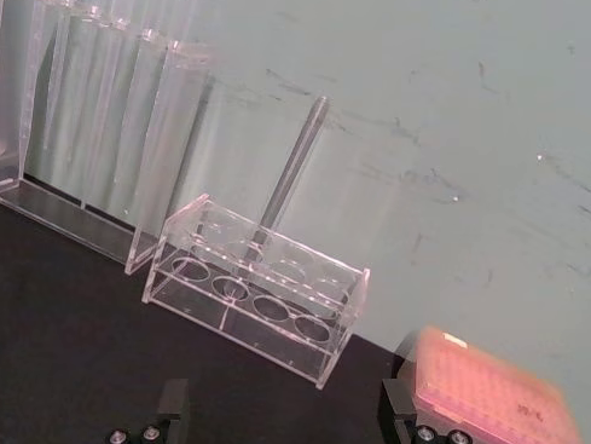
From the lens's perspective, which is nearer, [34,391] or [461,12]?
[34,391]

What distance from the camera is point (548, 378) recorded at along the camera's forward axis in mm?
413

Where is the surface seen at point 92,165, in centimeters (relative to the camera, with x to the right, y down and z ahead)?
(-19.3, -5.4, 44.2)

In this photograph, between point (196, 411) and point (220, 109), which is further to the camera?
point (220, 109)

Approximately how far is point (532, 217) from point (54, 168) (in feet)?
1.408

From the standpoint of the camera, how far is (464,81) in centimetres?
35.4

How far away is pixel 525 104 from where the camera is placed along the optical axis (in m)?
0.350

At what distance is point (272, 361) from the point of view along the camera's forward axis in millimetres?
358

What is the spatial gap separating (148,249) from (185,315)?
74mm

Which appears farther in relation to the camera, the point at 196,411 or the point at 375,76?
the point at 375,76

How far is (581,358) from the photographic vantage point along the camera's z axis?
0.402 m

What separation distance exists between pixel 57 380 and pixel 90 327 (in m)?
0.052

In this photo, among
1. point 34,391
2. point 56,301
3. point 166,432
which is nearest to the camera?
point 166,432

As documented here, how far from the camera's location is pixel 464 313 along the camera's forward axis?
412 mm

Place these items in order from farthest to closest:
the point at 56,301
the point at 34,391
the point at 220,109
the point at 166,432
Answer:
the point at 220,109, the point at 56,301, the point at 34,391, the point at 166,432

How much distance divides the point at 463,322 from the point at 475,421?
11.0cm

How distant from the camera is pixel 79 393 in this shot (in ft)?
0.884

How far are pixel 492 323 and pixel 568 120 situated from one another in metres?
0.170

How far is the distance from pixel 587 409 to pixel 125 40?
19.60 inches

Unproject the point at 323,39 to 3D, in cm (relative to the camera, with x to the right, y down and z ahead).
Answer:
(2.0, -13.7, 36.6)

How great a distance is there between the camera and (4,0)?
340 mm

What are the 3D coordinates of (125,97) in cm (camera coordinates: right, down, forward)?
(-14.8, -10.8, 40.7)

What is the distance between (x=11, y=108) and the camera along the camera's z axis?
386 millimetres
